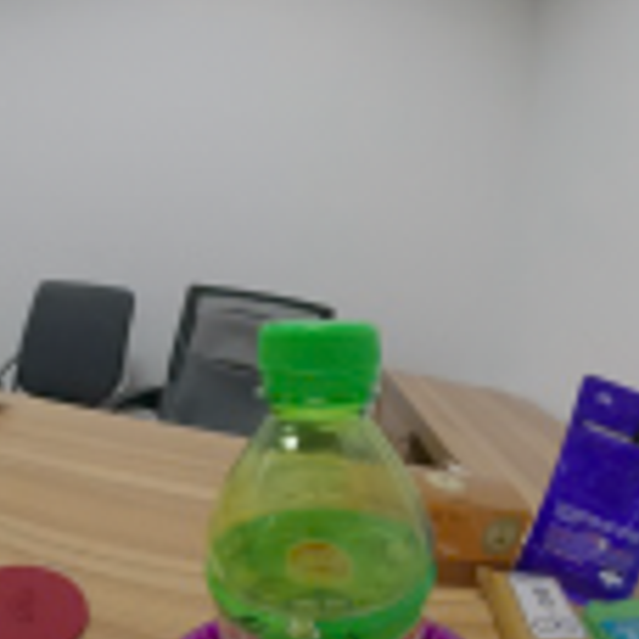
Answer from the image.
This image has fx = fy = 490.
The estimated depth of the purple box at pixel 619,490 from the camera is 13.5 in.
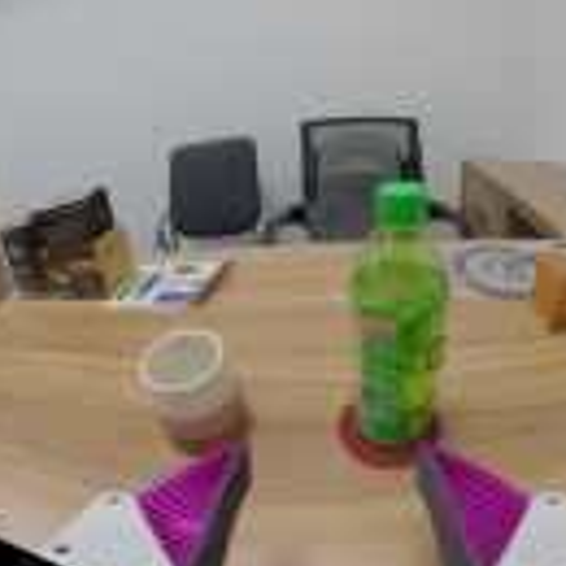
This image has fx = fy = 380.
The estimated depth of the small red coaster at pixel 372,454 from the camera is 10.8 in.
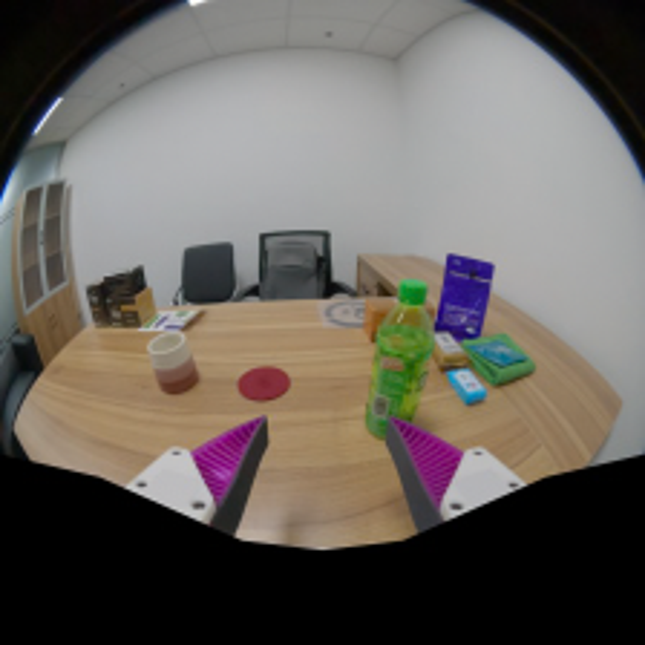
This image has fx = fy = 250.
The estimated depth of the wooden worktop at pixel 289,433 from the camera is 12.2 in.
